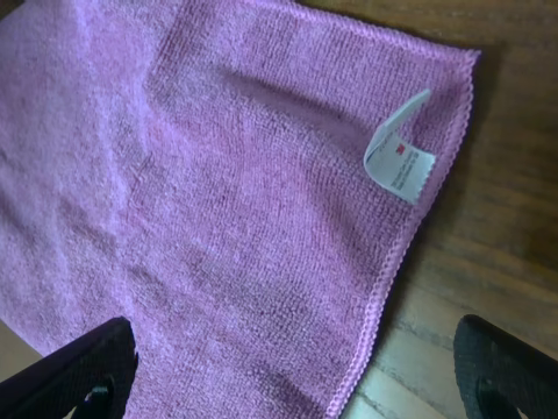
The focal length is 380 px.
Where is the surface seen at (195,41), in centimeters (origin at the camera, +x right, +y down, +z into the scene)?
(-3.9, -7.9, 17.8)

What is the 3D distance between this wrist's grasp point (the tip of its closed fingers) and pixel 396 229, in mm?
57

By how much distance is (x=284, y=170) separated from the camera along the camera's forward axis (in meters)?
0.15

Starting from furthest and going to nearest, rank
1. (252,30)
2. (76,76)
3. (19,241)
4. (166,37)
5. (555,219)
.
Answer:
(19,241)
(76,76)
(166,37)
(252,30)
(555,219)

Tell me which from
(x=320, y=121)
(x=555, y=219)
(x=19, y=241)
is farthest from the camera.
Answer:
(x=19, y=241)

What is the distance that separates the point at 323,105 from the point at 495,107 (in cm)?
6.0

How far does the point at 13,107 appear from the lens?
0.26 meters

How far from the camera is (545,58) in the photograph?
11.1cm

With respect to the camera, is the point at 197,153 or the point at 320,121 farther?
the point at 197,153

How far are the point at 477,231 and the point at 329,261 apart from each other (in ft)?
0.17

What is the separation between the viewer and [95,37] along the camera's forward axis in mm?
212

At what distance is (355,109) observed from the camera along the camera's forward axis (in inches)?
5.56

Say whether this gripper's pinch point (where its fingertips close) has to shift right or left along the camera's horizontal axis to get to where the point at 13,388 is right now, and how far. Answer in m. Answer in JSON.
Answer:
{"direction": "left", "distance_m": 0.046}

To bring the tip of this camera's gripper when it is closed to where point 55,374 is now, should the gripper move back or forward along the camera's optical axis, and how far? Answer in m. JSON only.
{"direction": "back", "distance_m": 0.028}

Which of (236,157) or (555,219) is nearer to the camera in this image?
(555,219)

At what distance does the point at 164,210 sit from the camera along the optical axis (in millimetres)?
188

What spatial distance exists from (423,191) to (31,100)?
256 mm

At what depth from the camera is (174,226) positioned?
0.18 metres

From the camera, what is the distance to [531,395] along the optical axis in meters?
0.07

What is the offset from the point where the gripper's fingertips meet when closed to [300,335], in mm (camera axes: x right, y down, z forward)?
(6, 16, 56)

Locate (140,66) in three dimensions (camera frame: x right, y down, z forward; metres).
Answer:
(-0.071, -0.073, 0.193)

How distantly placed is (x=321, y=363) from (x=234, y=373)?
0.04m

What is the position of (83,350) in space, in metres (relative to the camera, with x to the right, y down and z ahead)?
(-0.039, 0.028, 0.076)

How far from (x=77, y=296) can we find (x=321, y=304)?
5.90 inches

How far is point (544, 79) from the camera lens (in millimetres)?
111

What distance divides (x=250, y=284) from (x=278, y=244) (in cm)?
2.2

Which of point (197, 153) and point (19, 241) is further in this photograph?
point (19, 241)
